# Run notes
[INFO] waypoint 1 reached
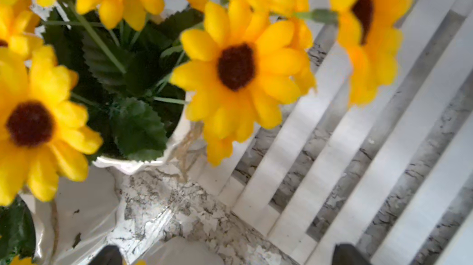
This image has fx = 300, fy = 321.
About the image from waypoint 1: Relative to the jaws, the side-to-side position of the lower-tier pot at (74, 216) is 10.3 cm left.
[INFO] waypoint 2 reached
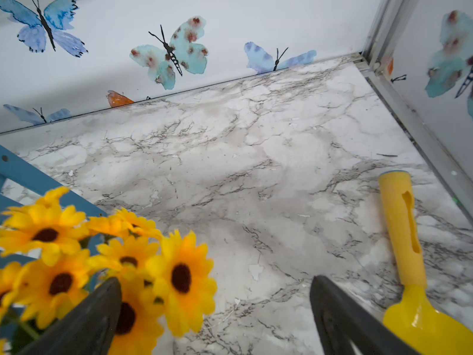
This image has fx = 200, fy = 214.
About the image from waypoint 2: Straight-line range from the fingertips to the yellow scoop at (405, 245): 19.5 cm.
